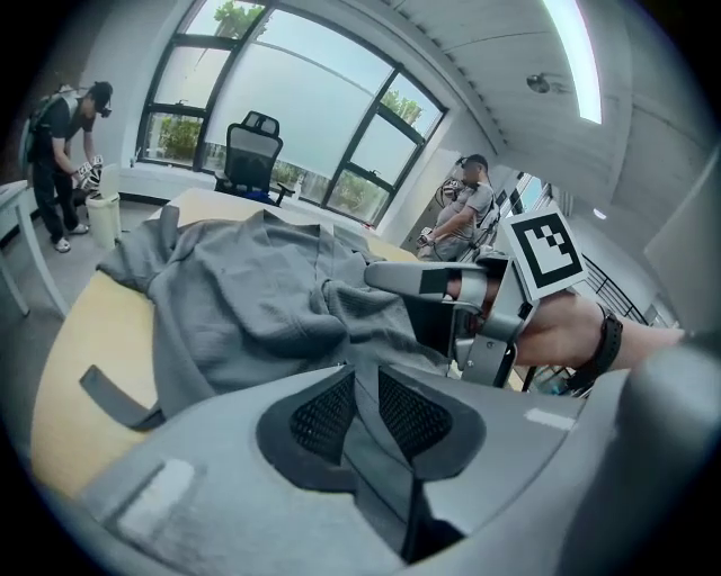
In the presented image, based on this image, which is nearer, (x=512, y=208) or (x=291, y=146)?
(x=291, y=146)

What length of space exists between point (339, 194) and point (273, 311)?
2.334 m

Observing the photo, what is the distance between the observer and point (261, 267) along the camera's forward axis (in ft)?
0.812

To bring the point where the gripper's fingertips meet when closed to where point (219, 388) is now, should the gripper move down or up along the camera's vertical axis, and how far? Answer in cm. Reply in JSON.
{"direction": "down", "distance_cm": 4.2}

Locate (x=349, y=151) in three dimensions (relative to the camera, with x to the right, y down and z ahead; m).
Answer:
(-0.164, -1.629, 1.772)

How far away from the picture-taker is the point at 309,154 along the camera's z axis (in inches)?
66.30

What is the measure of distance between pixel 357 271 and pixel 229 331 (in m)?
0.275

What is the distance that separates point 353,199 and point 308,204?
648 millimetres

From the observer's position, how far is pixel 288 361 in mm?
174

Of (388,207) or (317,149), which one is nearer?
(317,149)

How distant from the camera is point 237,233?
11.22 inches

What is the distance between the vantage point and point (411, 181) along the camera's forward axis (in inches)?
81.94

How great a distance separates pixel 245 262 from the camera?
9.38 inches

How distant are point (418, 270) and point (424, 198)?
7.043 feet

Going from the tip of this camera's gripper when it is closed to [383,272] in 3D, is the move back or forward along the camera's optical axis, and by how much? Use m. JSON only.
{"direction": "forward", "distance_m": 0.042}

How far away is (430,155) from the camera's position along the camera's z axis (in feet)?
6.048

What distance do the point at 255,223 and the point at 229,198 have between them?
9.06 inches

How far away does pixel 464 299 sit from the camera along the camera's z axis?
0.121 metres

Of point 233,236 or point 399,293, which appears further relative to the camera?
point 233,236

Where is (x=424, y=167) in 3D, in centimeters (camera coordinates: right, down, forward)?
(80.9, -155.2, 192.4)

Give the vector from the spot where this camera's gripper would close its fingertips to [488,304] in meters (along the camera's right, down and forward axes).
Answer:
(0.092, -0.037, 0.007)

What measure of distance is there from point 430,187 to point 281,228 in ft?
6.699

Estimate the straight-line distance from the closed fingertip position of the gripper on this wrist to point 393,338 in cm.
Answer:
16.7

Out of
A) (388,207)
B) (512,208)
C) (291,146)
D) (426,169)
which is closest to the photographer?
(291,146)

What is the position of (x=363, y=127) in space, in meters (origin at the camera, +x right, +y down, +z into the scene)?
(0.002, -1.882, 1.615)

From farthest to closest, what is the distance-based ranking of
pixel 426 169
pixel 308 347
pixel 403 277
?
pixel 426 169, pixel 308 347, pixel 403 277

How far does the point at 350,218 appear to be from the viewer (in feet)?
8.008
